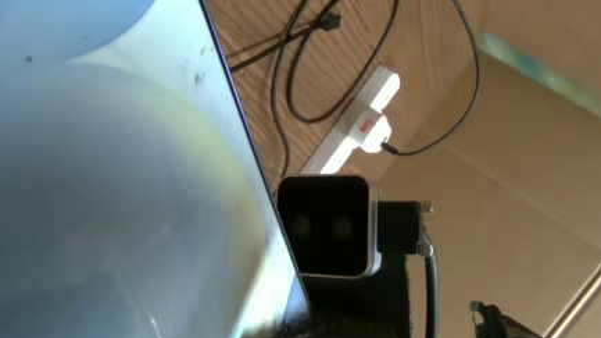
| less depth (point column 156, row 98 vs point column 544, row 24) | point column 156, row 98 |
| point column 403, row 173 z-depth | 98.0 centimeters |
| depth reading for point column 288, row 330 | 11.1 centimeters |
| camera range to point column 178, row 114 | 7.1 centimeters |
